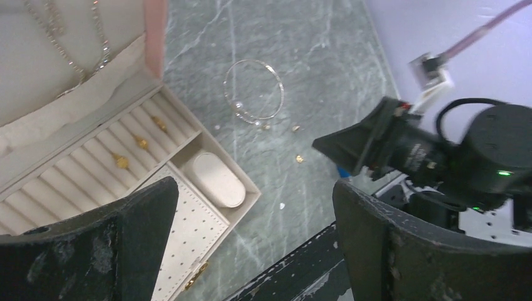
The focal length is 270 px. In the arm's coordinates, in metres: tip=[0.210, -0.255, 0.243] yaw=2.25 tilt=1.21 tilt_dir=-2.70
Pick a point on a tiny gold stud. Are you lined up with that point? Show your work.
Tiny gold stud: pixel (141, 141)
Going straight down, the gripper lands at: (162, 203)
Gap right in the image ≈ -0.042 m
Gap up in the image ≈ 0.057 m
Image right, in the arm's axes = (cos(yaw), sin(yaw)) = (cos(2.25), sin(2.25)) = (-0.628, 0.778)
Image up, in the arm's axes = (-sin(yaw), cos(yaw)) = (-0.778, -0.628)
Move = gap right × image right + gap up × image up = -0.042 × (-0.628, 0.778) + 0.057 × (-0.778, -0.628) = (-0.018, -0.068) m
Target = tip + move = (0.210, -0.255) + (-0.018, -0.068) = (0.192, -0.323) m
Length of the move = √((-0.018)² + (-0.068)²) = 0.070 m
Lined up (within 0.02 m)? 0.070 ≥ 0.02, so no
